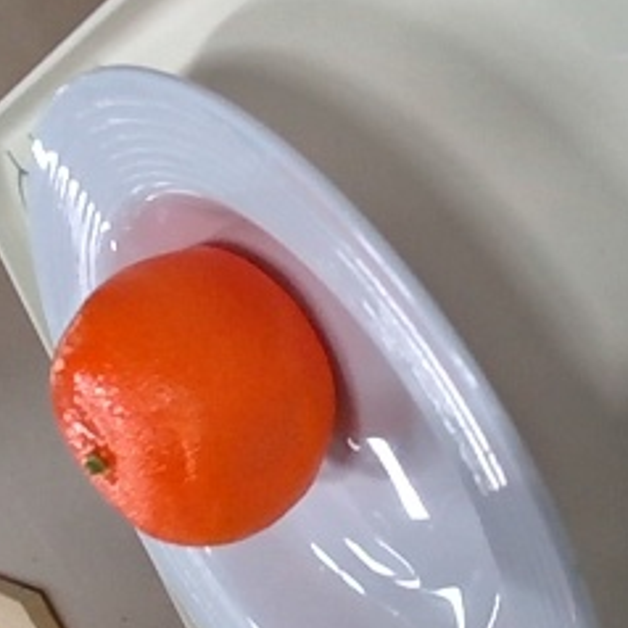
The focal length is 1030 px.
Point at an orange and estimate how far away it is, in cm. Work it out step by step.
Pixel: (188, 397)
Endpoints: (111, 277), (287, 511)
Apparent span = sqrt((287 - 111)^2 + (511 - 277)^2) = 293 px
Actual span ≈ 7.0 cm
Distance = focal length * actual span / apparent span = 1030 * 7.0 / 293 = 24.6 cm
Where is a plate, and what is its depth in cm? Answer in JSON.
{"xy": [434, 581], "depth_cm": 28.1}
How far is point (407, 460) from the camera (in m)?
0.261
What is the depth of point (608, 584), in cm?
22.5
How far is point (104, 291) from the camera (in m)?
0.241
